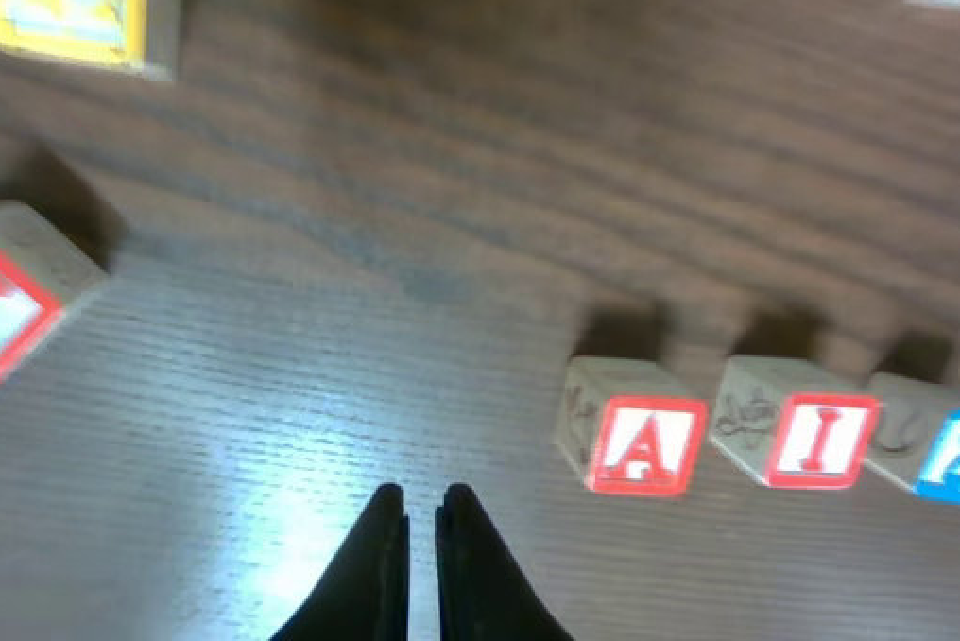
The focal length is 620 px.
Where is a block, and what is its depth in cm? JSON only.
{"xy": [634, 416], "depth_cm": 16.7}
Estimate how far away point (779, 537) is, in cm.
22.6
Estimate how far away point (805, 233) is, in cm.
19.3
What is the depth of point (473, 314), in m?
0.185
